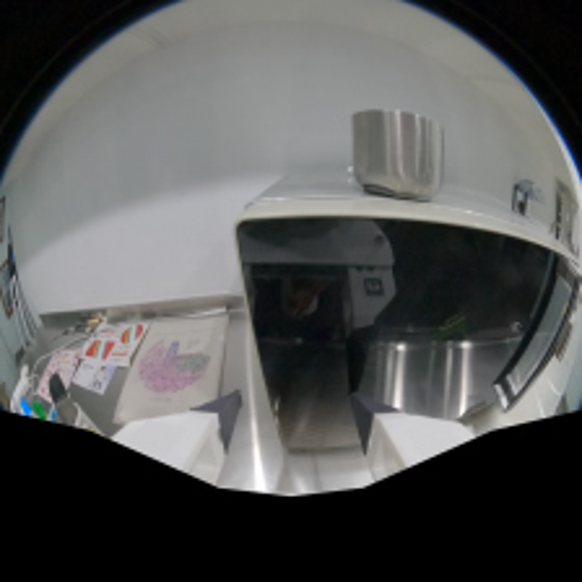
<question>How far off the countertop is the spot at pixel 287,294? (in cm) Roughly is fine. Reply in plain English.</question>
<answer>Its height is 26 centimeters.</answer>
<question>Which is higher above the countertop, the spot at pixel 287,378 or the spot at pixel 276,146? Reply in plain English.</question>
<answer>The spot at pixel 276,146 is higher.</answer>
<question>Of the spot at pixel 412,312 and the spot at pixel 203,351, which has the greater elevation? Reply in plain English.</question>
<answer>It's the spot at pixel 412,312.</answer>
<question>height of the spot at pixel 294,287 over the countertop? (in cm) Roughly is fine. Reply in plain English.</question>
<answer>Its height is 26 centimeters.</answer>
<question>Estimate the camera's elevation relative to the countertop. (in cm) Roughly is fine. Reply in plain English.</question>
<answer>The camera is at 32 centimeters.</answer>
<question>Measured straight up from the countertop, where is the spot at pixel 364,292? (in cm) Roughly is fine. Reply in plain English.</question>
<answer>It's 26 centimeters up.</answer>
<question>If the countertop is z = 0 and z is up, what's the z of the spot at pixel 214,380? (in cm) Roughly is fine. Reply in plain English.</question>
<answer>Its height is 0 centimeters.</answer>
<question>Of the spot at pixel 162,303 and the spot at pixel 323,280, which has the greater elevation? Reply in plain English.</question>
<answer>The spot at pixel 323,280 is higher.</answer>
